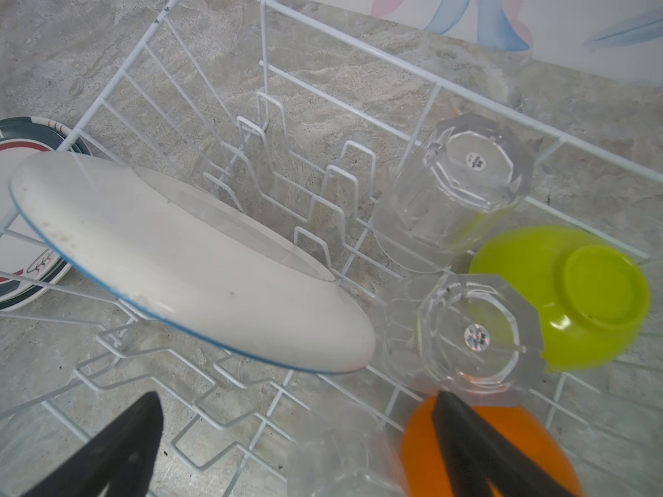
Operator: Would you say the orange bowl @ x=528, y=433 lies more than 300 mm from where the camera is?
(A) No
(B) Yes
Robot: (A)
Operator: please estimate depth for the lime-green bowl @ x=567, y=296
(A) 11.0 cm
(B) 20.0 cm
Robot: (B)
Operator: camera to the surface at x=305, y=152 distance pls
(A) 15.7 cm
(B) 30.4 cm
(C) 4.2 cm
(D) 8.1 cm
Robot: (B)
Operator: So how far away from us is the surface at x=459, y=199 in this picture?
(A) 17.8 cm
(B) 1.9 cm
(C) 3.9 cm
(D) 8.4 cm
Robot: (A)
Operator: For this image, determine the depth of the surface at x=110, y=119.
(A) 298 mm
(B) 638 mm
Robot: (A)
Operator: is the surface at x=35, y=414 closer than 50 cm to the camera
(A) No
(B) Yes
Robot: (B)
